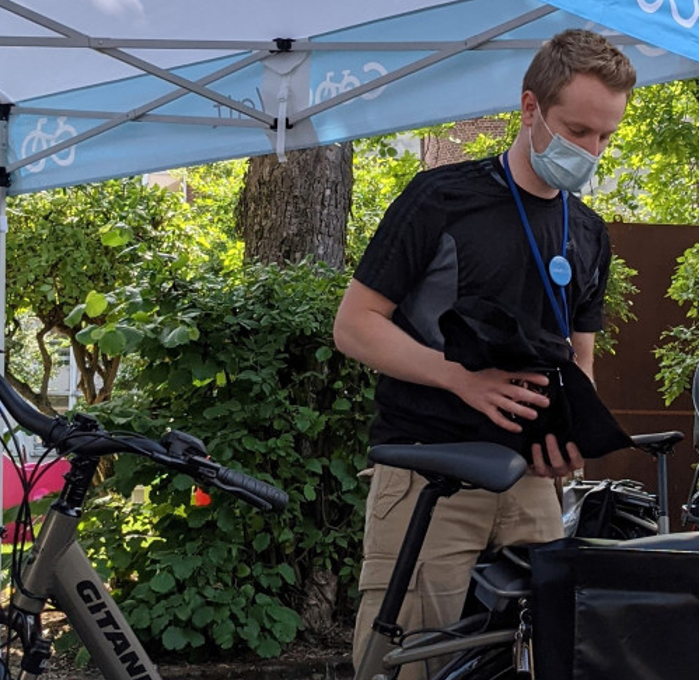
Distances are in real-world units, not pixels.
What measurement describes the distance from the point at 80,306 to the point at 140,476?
4500 mm

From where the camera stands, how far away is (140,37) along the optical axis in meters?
6.31

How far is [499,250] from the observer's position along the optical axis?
3.08 m

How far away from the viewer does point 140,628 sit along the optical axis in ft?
22.2

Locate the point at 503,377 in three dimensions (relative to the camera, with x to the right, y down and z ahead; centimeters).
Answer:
(31, 8, 295)

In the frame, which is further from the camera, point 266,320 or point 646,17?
point 266,320

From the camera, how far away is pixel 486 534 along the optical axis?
3113 millimetres

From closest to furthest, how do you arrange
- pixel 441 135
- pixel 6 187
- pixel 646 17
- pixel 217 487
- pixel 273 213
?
pixel 217 487 → pixel 646 17 → pixel 6 187 → pixel 273 213 → pixel 441 135

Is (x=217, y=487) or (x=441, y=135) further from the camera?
(x=441, y=135)

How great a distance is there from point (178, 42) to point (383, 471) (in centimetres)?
284

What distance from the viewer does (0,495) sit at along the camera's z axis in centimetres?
623

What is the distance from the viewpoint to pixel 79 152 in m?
6.59

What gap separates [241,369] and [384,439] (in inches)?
150

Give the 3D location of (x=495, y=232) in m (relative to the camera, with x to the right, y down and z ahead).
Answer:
(0.31, -0.23, 3.08)

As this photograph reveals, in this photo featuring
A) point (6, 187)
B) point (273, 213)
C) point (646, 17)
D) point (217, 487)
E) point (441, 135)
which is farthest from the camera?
point (441, 135)

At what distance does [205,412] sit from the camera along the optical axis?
6836mm

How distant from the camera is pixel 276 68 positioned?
6.18 meters

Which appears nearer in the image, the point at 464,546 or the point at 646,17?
the point at 464,546

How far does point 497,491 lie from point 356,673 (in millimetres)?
489

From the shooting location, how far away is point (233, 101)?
240 inches

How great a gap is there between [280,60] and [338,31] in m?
0.29

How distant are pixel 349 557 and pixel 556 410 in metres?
4.16

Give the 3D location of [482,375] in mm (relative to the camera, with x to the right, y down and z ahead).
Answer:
(270, 71, 2954)
